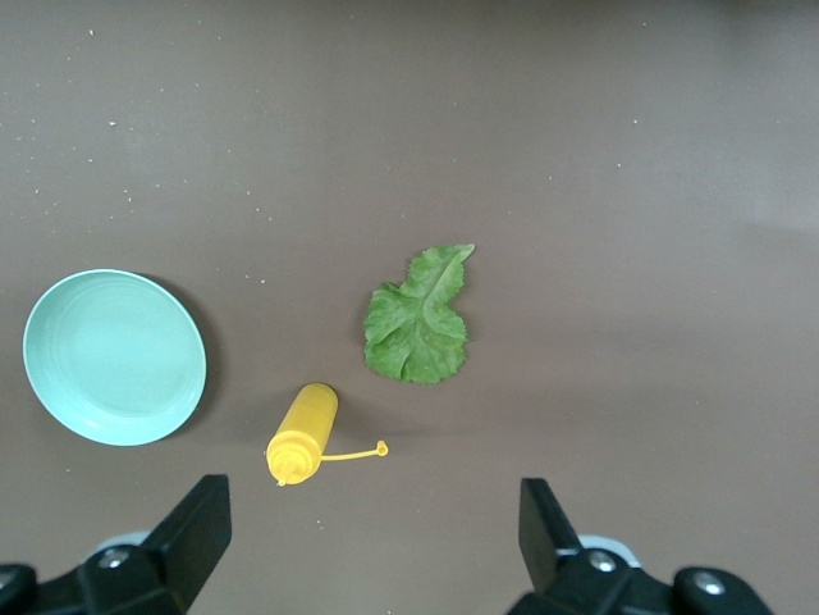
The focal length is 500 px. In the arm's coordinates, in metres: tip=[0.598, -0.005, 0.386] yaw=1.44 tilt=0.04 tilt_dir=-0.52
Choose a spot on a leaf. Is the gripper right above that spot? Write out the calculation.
Leaf: pixel (413, 332)
Where the gripper would land: (404, 312)
Error right in the picture ≈ 0.009 m
Error up in the picture ≈ -0.023 m
Picture right, in the arm's axes = (cos(yaw), sin(yaw)) = (cos(1.44), sin(1.44)) = (0.130, 0.991)
Picture up, in the arm's axes = (-sin(yaw), cos(yaw)) = (-0.991, 0.130)
Move = error right × picture right + error up × picture up = 0.009 × (0.130, 0.991) + (-0.023) × (-0.991, 0.130) = (0.024, 0.006) m
Target = tip + move = (0.598, -0.005) + (0.024, 0.006) = (0.622, 0.001) m
Distance to move = √(0.024² + 0.006²) = 0.025 m
Lined up (within 0.02 m)? 0.025 ≥ 0.02, so no
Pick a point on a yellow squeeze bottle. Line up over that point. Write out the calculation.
Yellow squeeze bottle: pixel (297, 447)
Where the gripper would land: (404, 312)
Error right in the picture ≈ -0.090 m
Error up in the picture ≈ -0.095 m
Picture right, in the arm's axes = (cos(yaw), sin(yaw)) = (cos(1.44), sin(1.44)) = (0.130, 0.991)
Picture up, in the arm's axes = (-sin(yaw), cos(yaw)) = (-0.991, 0.130)
Move = error right × picture right + error up × picture up = -0.090 × (0.130, 0.991) + (-0.095) × (-0.991, 0.130) = (0.082, -0.102) m
Target = tip + move = (0.598, -0.005) + (0.082, -0.102) = (0.680, -0.107) m
Distance to move = √(0.082² + (-0.102)²) = 0.131 m
Lined up before moving (within 0.02 m)? 0.131 ≥ 0.02, so no
